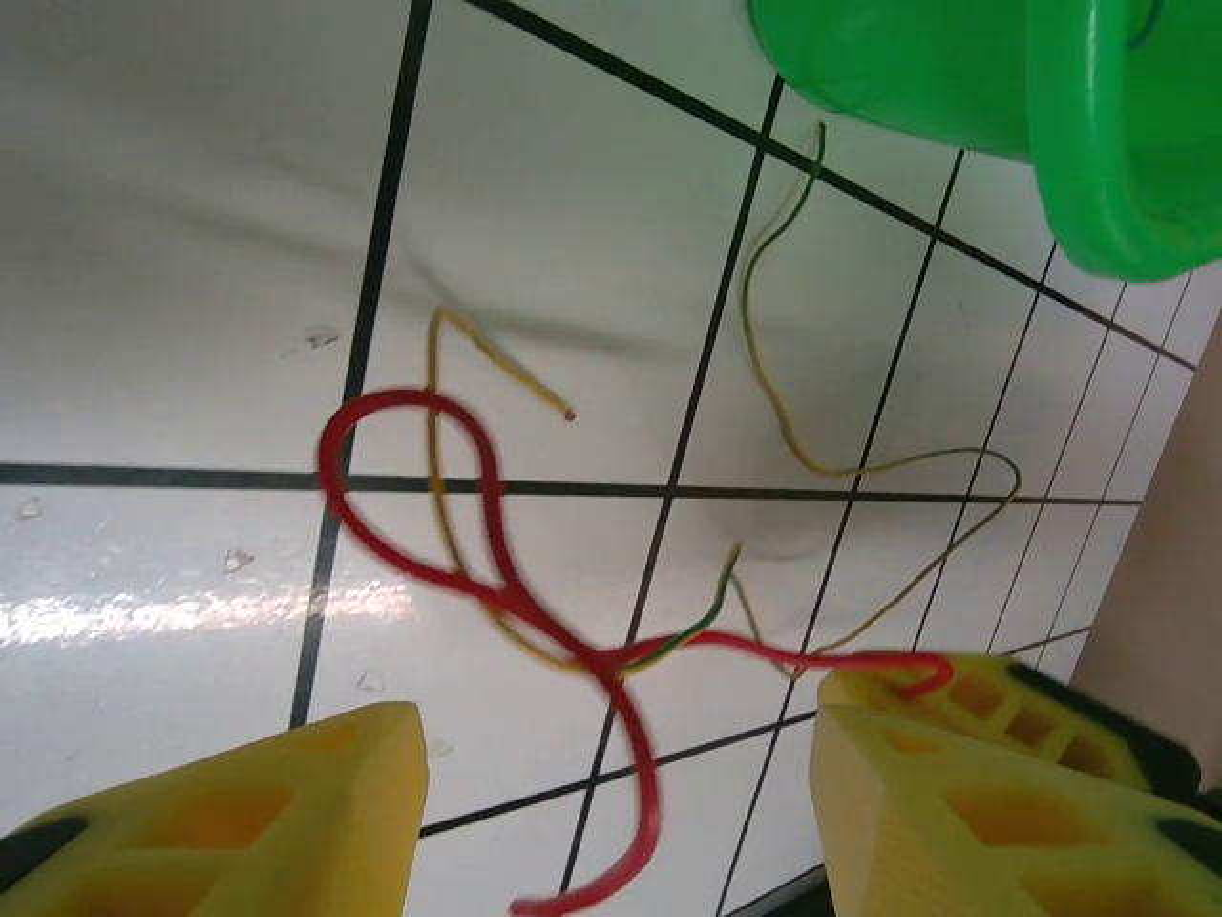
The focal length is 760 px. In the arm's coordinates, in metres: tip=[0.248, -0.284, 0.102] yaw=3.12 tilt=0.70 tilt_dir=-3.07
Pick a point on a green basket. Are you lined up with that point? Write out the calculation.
Green basket: pixel (1096, 90)
Going straight down, the gripper lands at: (336, 497)
Error right in the picture ~ 0.083 m
Error up in the picture ~ 0.075 m
Picture right, in the arm's axes = (cos(yaw), sin(yaw)) = (cos(3.12), sin(3.12)) = (-1.000, 0.022)
Picture up, in the arm's axes = (-sin(yaw), cos(yaw)) = (-0.022, -1.000)
Move = error right * picture right + error up * picture up = 0.083 * (-1.000, 0.022) + 0.075 * (-0.022, -1.000) = (-0.085, -0.073) m
Target = tip + move = (0.248, -0.284) + (-0.085, -0.073) = (0.163, -0.357) m
Distance to move = sqrt((-0.085)**2 + (-0.073)**2) = 0.112 m
Lined up (within 0.02 m)? 0.112 >= 0.02, so no
